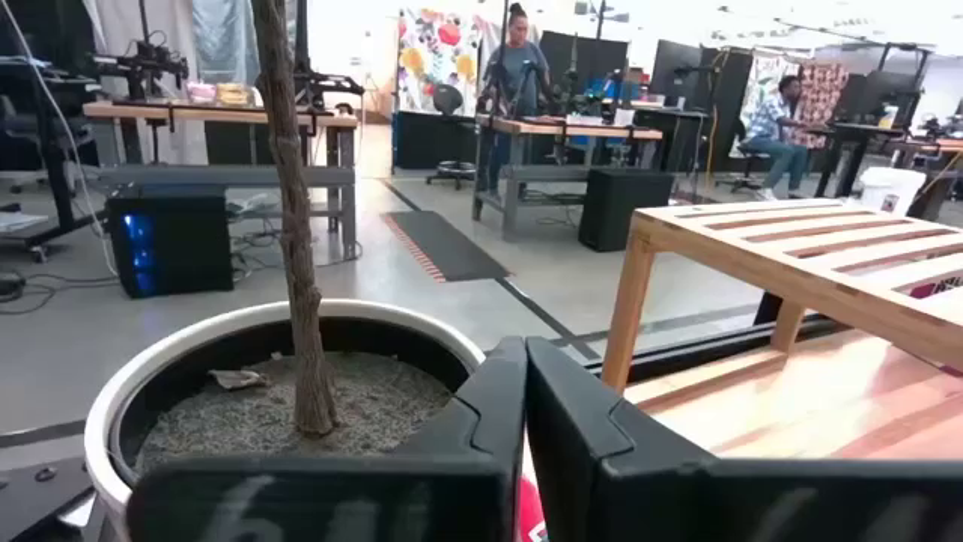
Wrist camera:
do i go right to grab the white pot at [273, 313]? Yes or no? No
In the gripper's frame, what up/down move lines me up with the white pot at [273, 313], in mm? down: 72
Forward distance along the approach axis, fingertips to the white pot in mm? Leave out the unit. 182
